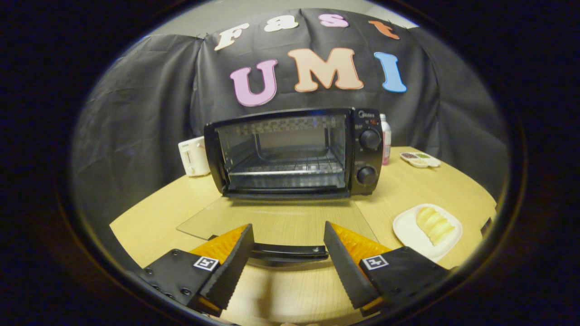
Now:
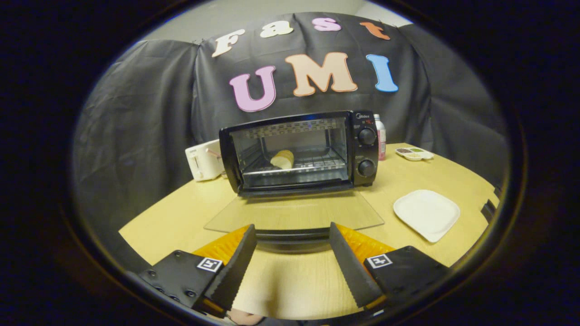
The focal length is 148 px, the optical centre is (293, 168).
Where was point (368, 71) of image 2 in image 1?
[375, 69]
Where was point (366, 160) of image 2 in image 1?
[367, 167]
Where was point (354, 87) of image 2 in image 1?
[360, 84]
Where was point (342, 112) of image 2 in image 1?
[343, 109]
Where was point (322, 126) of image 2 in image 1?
[320, 124]
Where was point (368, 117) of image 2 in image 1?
[373, 116]
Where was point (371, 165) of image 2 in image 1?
[372, 173]
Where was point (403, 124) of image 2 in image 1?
[409, 127]
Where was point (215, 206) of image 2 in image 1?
[200, 206]
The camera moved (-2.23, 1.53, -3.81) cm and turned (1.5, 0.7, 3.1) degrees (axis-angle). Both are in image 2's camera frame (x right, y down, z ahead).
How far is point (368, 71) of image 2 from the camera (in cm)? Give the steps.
In image 1: (375, 69)
Lens distortion: too large to triangulate
Estimated depth: about 56.5 cm
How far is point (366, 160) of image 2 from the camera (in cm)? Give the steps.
In image 1: (367, 167)
Lens distortion: too large to triangulate
Estimated depth: about 29.5 cm
